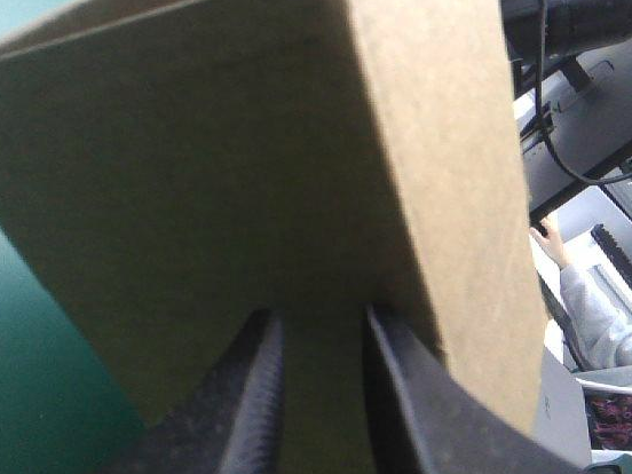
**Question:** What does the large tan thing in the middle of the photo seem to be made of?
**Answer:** Brown cardboard

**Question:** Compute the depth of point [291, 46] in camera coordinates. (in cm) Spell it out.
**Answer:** nine centimetres

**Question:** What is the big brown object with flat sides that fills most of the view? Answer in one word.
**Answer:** Box

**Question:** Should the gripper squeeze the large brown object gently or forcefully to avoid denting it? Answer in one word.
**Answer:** Gently

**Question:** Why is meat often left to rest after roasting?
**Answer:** To keep it juicy

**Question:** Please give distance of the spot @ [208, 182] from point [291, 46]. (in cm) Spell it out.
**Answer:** three centimetres

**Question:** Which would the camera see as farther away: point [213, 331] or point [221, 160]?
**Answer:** point [213, 331]

